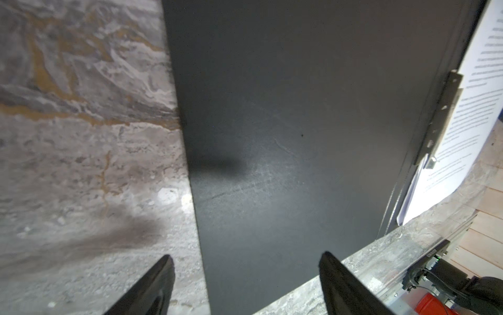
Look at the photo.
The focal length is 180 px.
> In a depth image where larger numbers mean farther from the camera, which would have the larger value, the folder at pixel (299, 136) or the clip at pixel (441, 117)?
The clip
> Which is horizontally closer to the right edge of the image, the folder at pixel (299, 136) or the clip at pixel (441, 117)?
The clip
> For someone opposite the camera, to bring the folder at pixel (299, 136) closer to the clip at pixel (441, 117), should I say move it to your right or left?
Left
